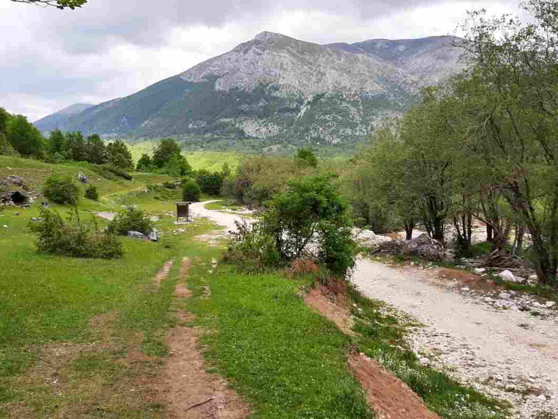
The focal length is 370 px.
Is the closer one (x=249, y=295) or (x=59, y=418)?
(x=59, y=418)

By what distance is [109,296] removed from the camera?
14.6 metres

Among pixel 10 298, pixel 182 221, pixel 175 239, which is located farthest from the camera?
pixel 182 221

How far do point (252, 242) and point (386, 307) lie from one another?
8.28m

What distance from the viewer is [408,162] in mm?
33308

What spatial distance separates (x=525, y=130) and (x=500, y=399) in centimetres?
1724

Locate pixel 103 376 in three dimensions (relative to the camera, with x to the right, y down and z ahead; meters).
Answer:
(-4.01, 3.81, 8.59)

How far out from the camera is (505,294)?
21548mm

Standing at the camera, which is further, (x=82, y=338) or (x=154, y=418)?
(x=82, y=338)

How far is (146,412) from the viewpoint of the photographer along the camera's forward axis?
24.2ft

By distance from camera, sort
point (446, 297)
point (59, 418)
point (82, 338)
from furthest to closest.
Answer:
point (446, 297) > point (82, 338) > point (59, 418)

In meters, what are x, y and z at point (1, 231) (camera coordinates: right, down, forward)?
(-20.44, 1.64, 27.93)

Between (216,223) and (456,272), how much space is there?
28.9 meters

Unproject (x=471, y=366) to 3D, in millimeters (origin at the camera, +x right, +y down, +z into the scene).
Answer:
(6975, 5677, 13166)

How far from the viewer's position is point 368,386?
9340 millimetres

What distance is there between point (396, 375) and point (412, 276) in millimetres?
17364

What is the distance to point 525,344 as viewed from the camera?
15.0 metres

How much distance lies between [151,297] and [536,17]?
83.2 ft

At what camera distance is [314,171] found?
63063mm

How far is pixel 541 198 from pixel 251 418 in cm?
2220

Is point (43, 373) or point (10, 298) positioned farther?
point (10, 298)

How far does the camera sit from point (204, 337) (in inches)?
446

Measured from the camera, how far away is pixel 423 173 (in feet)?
106
